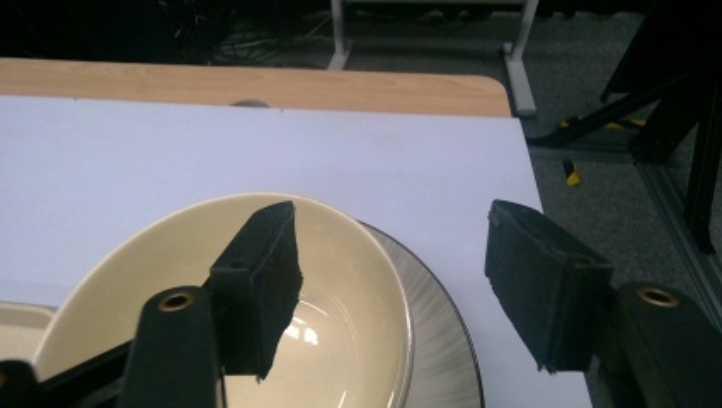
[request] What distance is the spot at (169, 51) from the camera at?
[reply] About 151.5 centimeters.
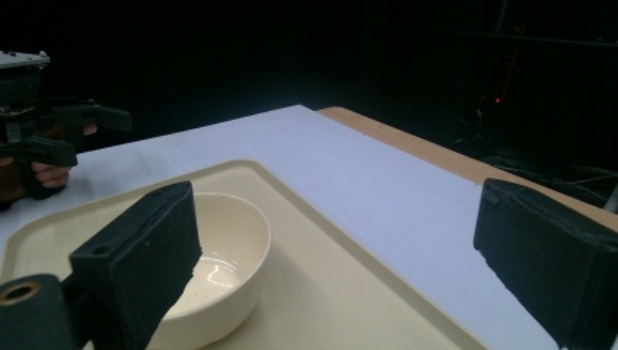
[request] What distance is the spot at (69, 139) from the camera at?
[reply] About 37.6 centimeters.
